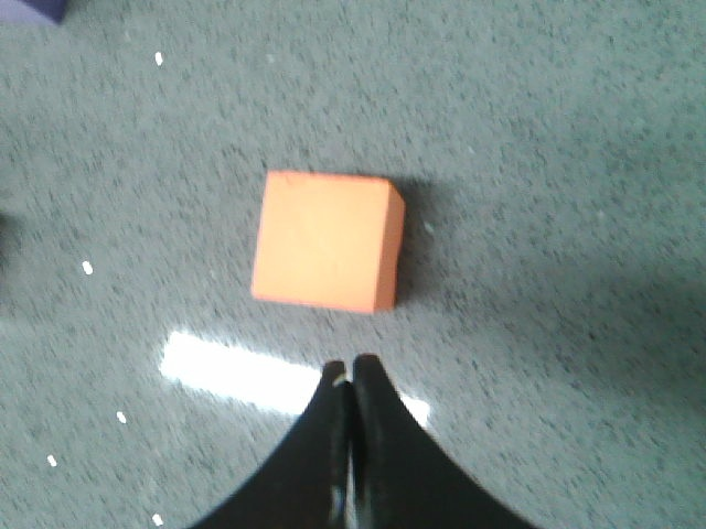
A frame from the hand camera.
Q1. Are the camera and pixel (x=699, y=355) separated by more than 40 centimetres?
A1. No.

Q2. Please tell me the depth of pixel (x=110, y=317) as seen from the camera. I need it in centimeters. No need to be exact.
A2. 33 centimetres.

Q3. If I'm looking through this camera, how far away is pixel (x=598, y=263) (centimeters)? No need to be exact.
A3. 28 centimetres.

